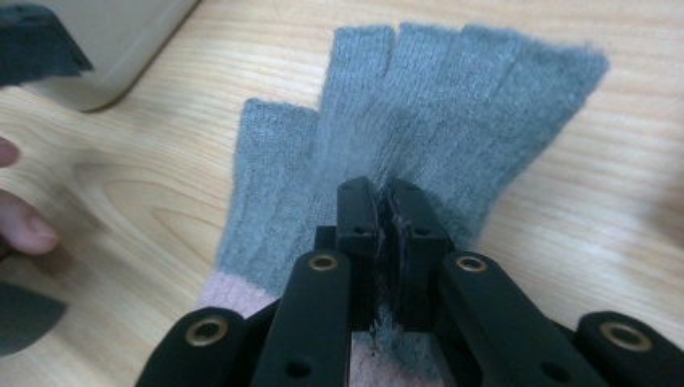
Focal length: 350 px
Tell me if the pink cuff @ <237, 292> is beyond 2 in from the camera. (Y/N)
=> Y.
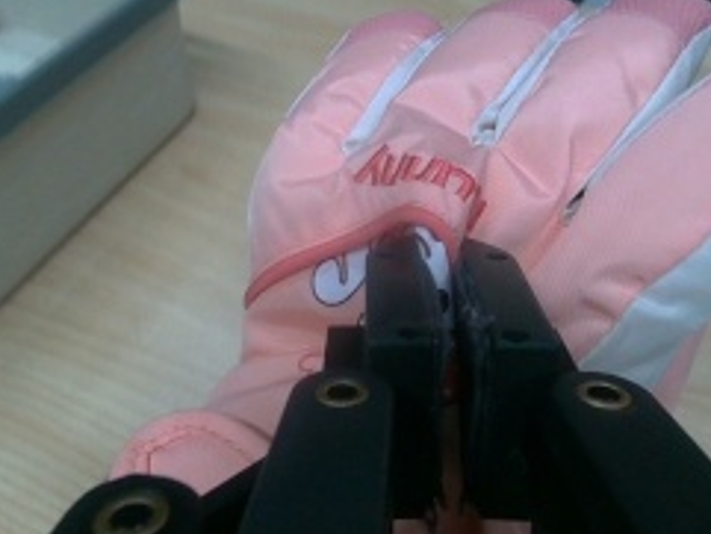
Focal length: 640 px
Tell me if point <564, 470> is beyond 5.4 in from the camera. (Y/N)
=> N.
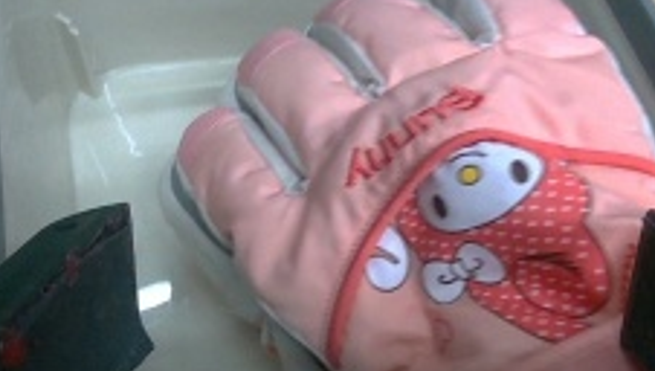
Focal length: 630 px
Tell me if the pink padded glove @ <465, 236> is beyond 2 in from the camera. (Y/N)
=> Y.
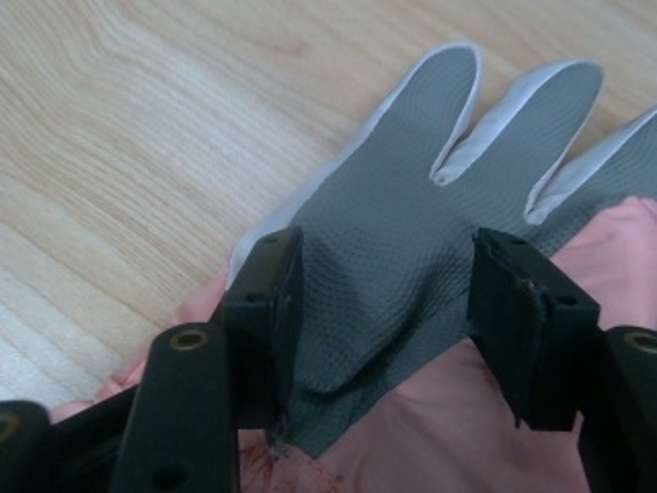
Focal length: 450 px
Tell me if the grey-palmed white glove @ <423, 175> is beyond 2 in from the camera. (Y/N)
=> Y.
